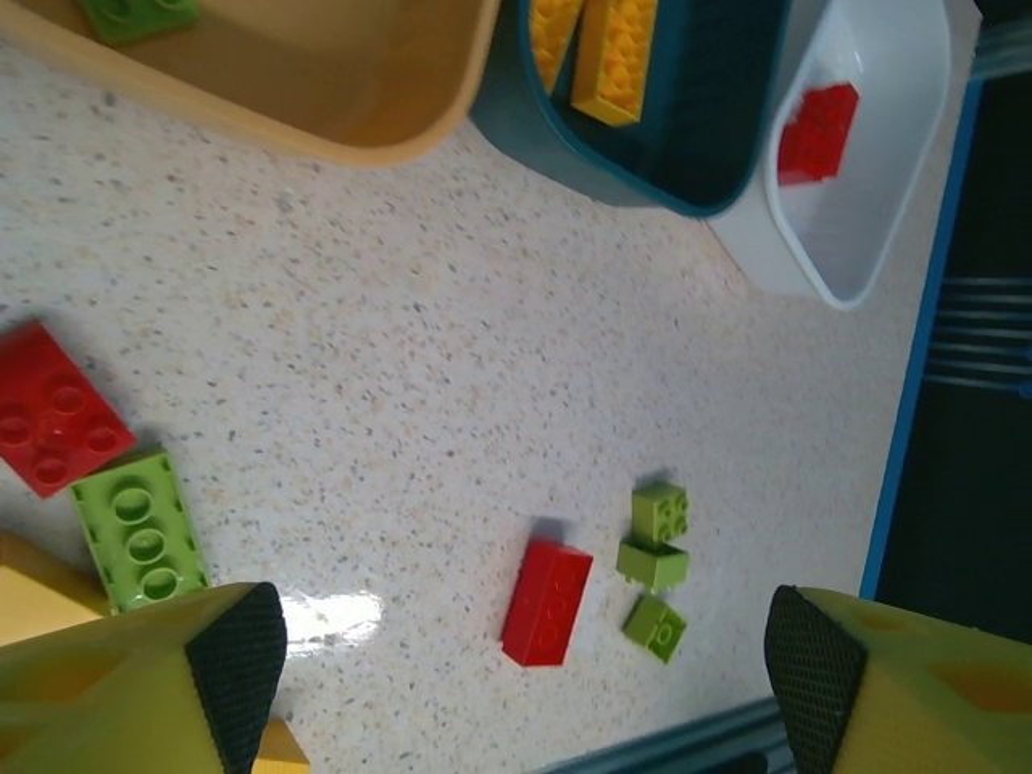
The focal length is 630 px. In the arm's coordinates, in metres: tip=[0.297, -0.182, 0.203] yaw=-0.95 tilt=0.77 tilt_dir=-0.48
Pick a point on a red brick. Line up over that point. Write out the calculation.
Red brick: at (818, 133)
Going straight down, the gripper lands at: (201, 418)
Offset right in the picture ~ 0.370 m
Offset up in the picture ~ 0.152 m
Picture right, in the arm's axes = (cos(yaw), sin(yaw)) = (cos(-0.95), sin(-0.95)) = (0.582, -0.813)
Picture up, in the arm's axes = (-sin(yaw), cos(yaw)) = (0.813, 0.582)
Move = offset right * picture right + offset up * picture up = 0.370 * (0.582, -0.813) + 0.152 * (0.813, 0.582) = (0.339, -0.212) m
Target = tip + move = (0.297, -0.182) + (0.339, -0.212) = (0.636, -0.394) m
Length of the move = sqrt(0.339**2 + (-0.212)**2) = 0.400 m
Lined up already (within 0.02 m)? 0.400 >= 0.02, so no
